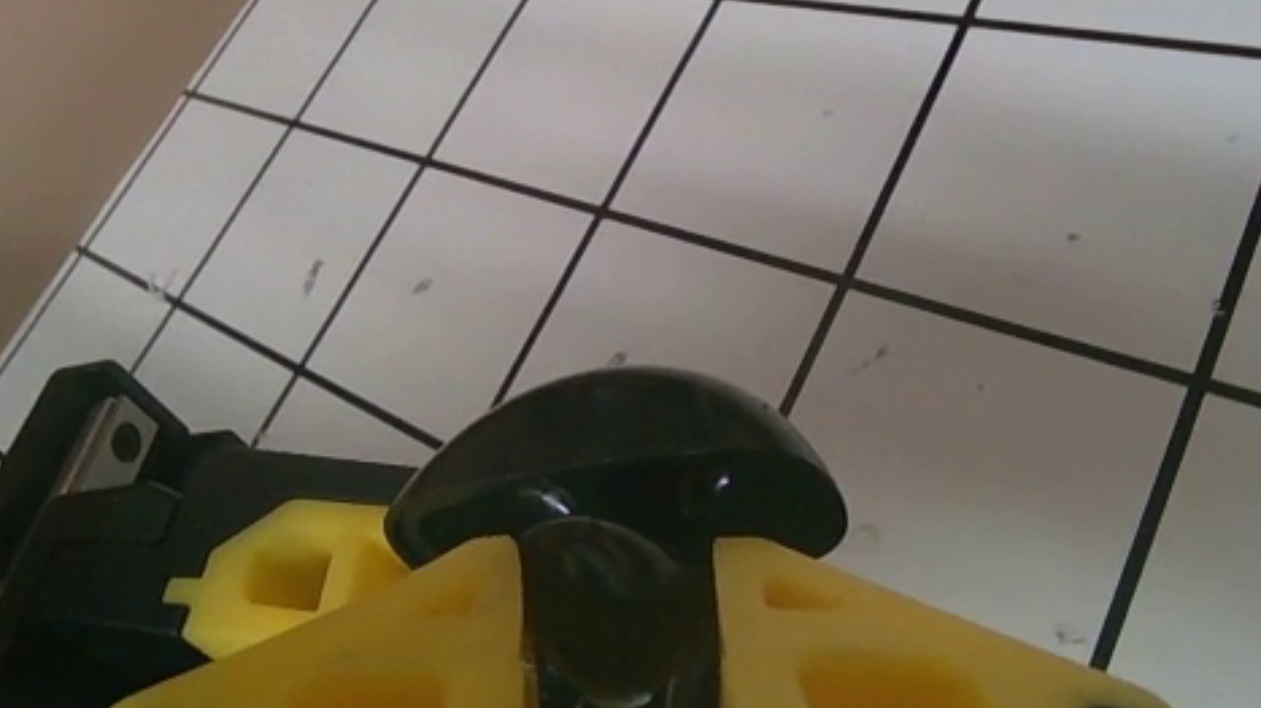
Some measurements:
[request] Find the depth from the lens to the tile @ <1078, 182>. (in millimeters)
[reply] 306 millimetres
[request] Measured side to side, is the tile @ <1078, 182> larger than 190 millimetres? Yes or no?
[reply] no
